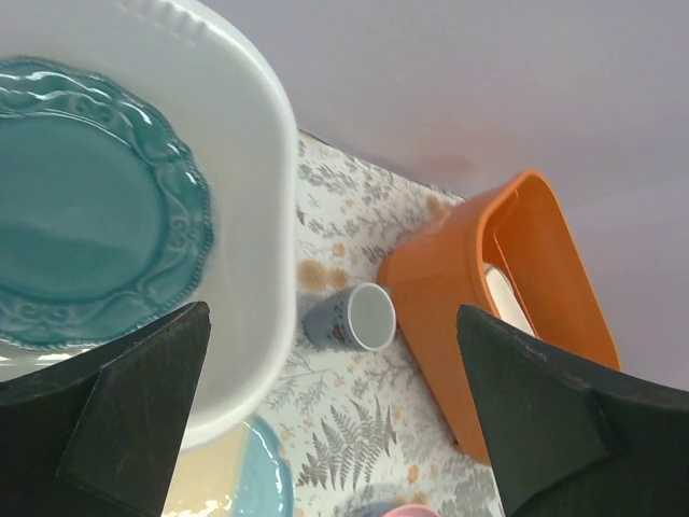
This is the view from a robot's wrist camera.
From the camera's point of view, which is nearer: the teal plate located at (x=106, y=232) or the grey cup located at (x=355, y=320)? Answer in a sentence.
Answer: Out of the teal plate located at (x=106, y=232) and the grey cup located at (x=355, y=320), closest to the camera is the teal plate.
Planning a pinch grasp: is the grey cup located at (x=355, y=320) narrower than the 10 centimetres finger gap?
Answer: Yes
